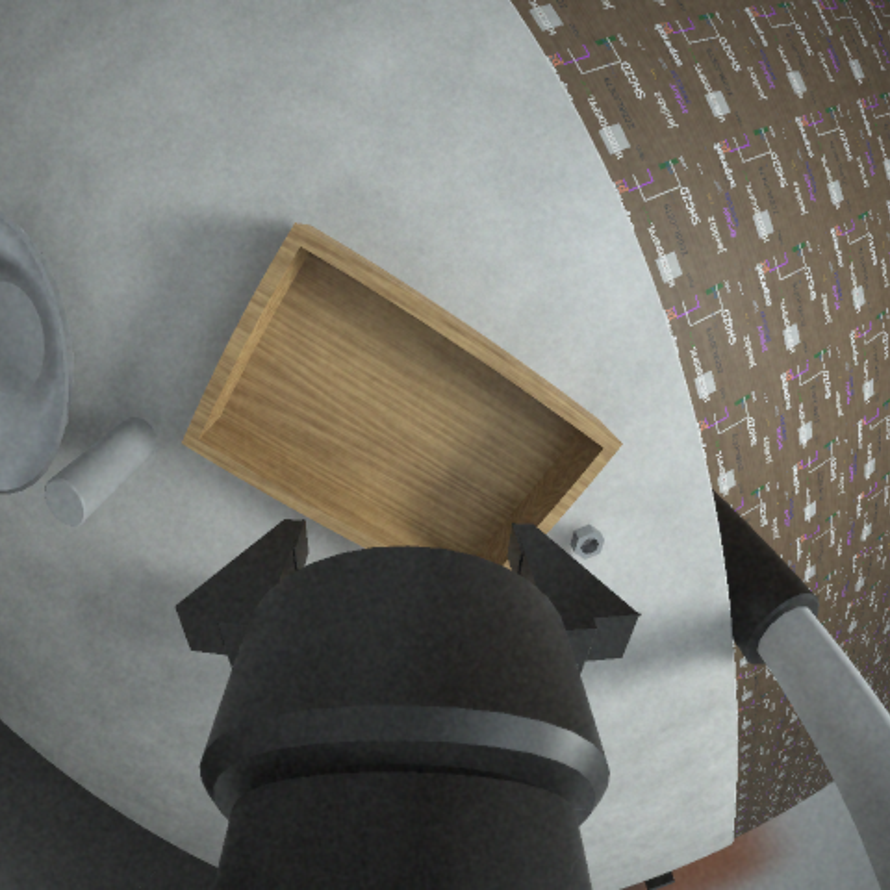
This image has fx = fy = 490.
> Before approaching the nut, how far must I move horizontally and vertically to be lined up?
121 millimeters to the right and 93 millimeters down
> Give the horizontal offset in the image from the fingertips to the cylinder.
161 millimeters to the left
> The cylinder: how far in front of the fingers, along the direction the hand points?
56 millimeters
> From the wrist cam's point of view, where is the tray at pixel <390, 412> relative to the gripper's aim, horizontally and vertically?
11 millimeters to the left and 1 millimeter up
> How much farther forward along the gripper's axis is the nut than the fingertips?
120 millimeters
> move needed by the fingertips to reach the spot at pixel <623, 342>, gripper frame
122 millimeters to the right, 44 millimeters up and 125 millimeters forward
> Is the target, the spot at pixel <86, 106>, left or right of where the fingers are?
Left
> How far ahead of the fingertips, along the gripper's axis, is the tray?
120 millimeters
